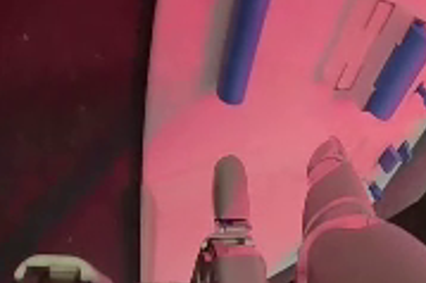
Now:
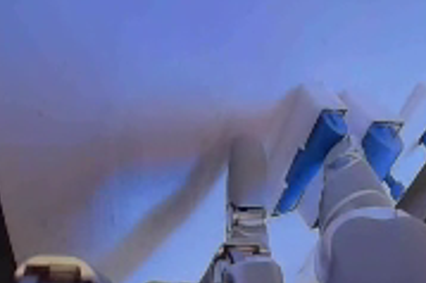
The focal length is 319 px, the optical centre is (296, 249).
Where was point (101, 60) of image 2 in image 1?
out of view
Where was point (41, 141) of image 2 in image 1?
out of view
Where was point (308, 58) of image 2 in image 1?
out of view
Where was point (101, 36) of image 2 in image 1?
out of view
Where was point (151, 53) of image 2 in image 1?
out of view
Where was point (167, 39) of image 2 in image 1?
out of view
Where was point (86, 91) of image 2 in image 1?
out of view
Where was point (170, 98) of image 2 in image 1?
out of view
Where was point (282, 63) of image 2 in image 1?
out of view
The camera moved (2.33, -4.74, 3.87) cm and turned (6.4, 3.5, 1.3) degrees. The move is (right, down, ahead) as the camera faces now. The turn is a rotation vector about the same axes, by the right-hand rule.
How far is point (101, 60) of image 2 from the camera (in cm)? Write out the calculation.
Match in image 1: out of view, so can't triangulate
Estimated depth ≈ 6.8 cm
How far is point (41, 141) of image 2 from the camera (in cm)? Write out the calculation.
Match in image 1: out of view, so can't triangulate
Estimated depth ≈ 6.8 cm
